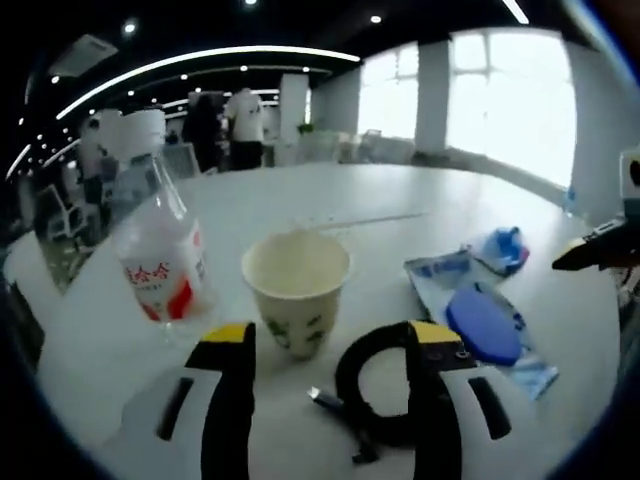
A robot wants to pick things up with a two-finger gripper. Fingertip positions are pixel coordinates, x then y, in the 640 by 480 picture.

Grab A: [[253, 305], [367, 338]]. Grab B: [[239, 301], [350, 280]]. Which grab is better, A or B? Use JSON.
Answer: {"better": "B", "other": "finger_hits_object"}

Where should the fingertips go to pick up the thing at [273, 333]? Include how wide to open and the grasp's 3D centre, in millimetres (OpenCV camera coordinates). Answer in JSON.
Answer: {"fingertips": [[237, 297], [358, 290]], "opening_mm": 90, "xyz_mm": [-22, 44, 147]}

